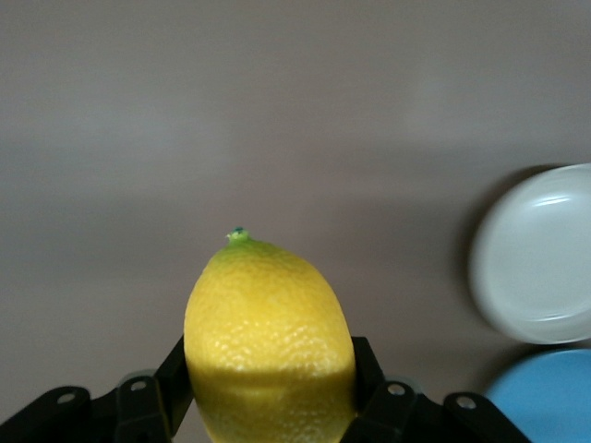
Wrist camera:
**Question:** depth of pixel (365, 78)
Use a full sentence.
**Answer:** The distance from the camera to pixel (365, 78) is 13.9 inches.

**Question:** Depth of pixel (44, 308) from the viewer? Use a full sentence.
**Answer:** From the lens, pixel (44, 308) is about 15.4 inches away.

**Question:** How far away from the viewer does pixel (326, 157) sit? Use a full sentence.
**Answer:** From where the picture was taken, pixel (326, 157) is about 14.5 inches away.

**Question:** Report the depth value at pixel (485, 160). Use a full sentence.
**Answer:** Seen from the camera, pixel (485, 160) lies at a depth of 14.7 inches.

**Question:** Find the depth of pixel (556, 73). Use a full sentence.
**Answer:** Pixel (556, 73) sits 14.1 inches from the camera.

**Question:** Could you estimate how far pixel (410, 184) is from the camera? Use a full sentence.
**Answer:** The distance between the lens and pixel (410, 184) is 14.9 inches.

**Question:** Is pixel (114, 89) less than 6 inches out from the lens?
**Answer:** No

**Question:** Estimate how far pixel (485, 160) lies from pixel (410, 184) in the physical scene. Use a full sentence.
**Answer:** Pixel (410, 184) and pixel (485, 160) sit about 3.2 inches from each other.

